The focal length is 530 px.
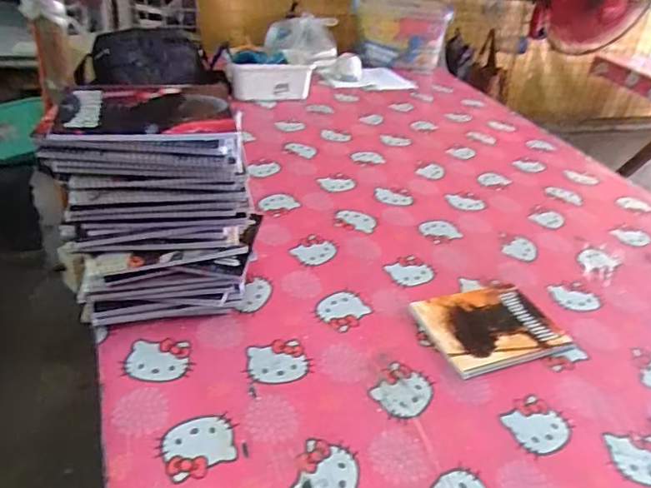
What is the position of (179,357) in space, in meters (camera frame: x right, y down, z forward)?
(-0.191, 0.149, 0.696)

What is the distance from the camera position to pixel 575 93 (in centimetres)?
260.3

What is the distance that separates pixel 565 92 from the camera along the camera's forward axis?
258.4 centimetres

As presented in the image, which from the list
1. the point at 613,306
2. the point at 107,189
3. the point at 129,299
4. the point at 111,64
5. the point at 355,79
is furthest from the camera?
the point at 355,79

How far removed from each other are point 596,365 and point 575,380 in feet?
0.189

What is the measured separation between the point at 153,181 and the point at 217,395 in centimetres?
26.9

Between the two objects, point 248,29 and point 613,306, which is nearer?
point 613,306

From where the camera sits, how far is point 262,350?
719mm

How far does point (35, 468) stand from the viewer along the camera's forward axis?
145.0 cm

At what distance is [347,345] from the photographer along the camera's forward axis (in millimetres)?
745

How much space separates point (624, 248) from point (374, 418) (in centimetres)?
68.0

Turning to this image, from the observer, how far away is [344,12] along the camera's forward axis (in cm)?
211.9

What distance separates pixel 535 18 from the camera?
2197 mm

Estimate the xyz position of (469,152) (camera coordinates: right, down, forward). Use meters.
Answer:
(0.363, -0.230, 1.340)

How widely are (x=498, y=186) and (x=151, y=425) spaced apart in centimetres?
90.7

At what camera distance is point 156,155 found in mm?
586

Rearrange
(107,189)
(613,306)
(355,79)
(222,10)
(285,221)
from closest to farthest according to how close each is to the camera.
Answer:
(107,189)
(613,306)
(285,221)
(355,79)
(222,10)

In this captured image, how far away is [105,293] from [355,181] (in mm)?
605

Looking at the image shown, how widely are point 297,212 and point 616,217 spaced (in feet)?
2.256

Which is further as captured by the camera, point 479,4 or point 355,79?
point 479,4

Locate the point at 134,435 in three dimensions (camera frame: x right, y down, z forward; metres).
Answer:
(-0.215, 0.215, 0.600)

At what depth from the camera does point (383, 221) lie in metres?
1.023

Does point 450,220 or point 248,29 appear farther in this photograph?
point 248,29
